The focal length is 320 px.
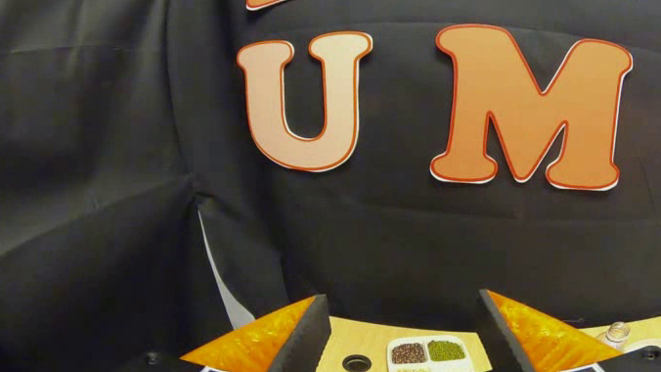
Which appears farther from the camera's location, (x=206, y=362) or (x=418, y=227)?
(x=418, y=227)

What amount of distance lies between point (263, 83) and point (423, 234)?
491mm

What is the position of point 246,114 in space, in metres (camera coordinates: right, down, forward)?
(-0.206, -0.189, 0.716)

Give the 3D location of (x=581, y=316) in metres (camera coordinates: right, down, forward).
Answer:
(0.556, 0.368, 0.494)

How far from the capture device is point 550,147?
1.432ft

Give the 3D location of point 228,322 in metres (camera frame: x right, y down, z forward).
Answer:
(-0.364, 0.512, 0.925)

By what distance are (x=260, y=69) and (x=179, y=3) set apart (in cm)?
39.5

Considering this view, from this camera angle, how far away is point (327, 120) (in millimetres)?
601

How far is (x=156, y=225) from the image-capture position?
690 millimetres

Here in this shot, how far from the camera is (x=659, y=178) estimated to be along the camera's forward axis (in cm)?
34.8

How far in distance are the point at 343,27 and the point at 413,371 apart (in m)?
0.744

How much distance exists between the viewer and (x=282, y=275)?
91.8 centimetres

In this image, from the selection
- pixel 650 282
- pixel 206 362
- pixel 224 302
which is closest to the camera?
pixel 206 362

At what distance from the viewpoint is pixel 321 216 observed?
0.687 metres

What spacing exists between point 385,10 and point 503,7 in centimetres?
21.5

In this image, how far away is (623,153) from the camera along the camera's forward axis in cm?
37.6

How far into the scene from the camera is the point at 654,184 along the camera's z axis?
0.357 meters

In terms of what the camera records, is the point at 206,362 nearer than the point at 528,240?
Yes

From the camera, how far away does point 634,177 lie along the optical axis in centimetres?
37.7

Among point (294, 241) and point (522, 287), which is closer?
point (522, 287)

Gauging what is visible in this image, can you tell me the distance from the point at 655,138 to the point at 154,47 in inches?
46.21

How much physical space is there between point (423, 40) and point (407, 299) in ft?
2.026

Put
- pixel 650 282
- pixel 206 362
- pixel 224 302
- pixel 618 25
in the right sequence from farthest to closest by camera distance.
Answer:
pixel 224 302
pixel 650 282
pixel 618 25
pixel 206 362
